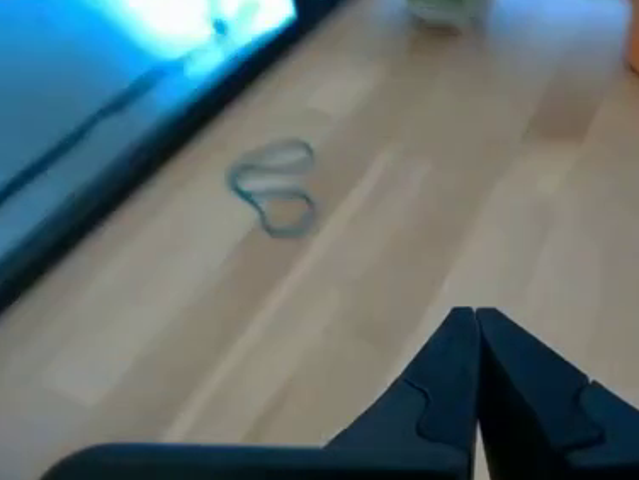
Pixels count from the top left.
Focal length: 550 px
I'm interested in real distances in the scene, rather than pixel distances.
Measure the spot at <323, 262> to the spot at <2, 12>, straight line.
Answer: 109.5 inches
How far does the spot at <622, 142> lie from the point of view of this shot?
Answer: 15.9 inches
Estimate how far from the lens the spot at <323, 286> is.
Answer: 14.1 inches
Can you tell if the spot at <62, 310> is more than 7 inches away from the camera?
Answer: yep
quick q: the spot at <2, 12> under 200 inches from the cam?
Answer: yep
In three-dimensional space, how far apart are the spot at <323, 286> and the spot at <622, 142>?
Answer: 10.3 inches
